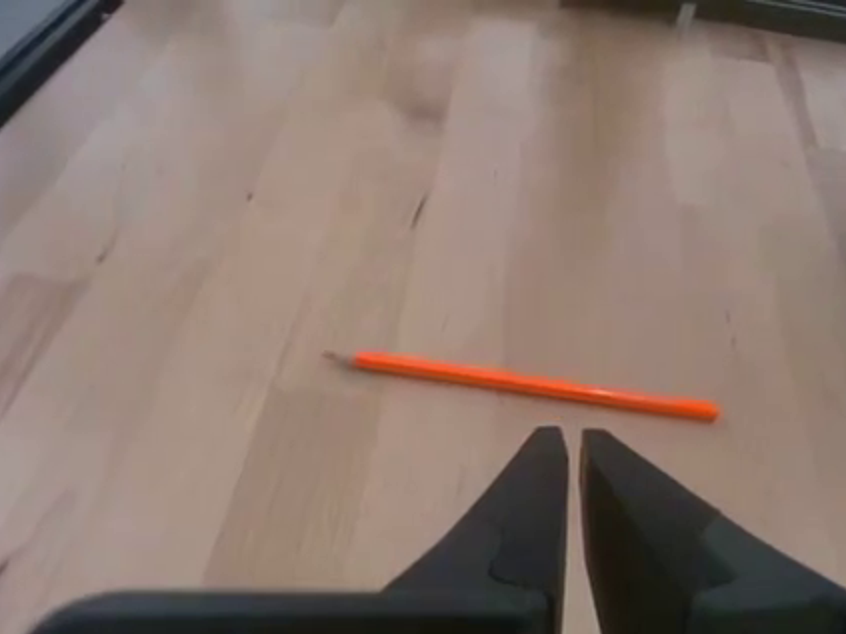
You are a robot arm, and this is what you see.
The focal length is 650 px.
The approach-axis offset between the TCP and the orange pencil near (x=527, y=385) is 16.7 cm.
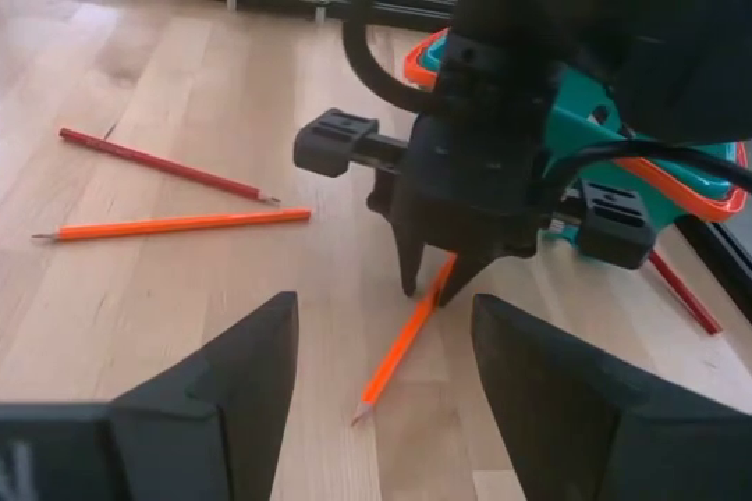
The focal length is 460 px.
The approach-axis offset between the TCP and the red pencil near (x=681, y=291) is 20.3 cm.
